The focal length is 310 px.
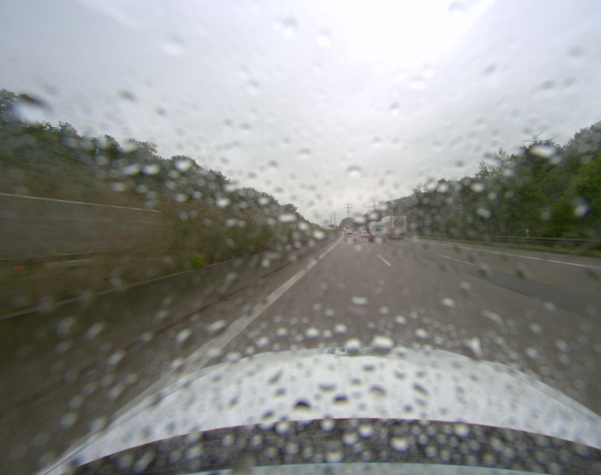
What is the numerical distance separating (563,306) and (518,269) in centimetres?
557

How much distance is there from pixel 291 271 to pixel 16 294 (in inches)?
345

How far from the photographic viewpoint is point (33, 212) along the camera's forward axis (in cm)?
446

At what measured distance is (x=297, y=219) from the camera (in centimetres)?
1915

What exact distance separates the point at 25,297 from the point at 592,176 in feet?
89.3

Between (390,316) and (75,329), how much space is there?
4365 millimetres

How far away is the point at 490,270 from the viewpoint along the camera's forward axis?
1025 cm

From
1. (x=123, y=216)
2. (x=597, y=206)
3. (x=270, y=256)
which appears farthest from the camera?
(x=597, y=206)

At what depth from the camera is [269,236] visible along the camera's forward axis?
39.7 feet

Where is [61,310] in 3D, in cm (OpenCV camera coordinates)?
(-258, 79, 395)

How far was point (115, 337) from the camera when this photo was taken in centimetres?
450

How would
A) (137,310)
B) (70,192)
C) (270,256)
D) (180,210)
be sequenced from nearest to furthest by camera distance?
1. (70,192)
2. (137,310)
3. (180,210)
4. (270,256)

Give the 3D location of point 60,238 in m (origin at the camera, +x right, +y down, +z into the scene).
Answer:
(-2.70, 0.00, 4.08)

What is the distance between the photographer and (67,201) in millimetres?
4867

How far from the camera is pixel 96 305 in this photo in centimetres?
437

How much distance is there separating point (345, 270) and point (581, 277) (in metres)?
7.75

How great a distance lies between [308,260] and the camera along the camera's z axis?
16.9 meters

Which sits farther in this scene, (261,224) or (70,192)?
(261,224)

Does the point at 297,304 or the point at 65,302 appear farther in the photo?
the point at 297,304

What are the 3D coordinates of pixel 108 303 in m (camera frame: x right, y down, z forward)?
(-2.44, 0.84, 4.54)

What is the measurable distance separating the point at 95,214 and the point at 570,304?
332 inches

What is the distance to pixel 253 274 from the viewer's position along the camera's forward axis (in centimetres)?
1001

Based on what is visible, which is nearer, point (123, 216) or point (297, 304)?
point (123, 216)
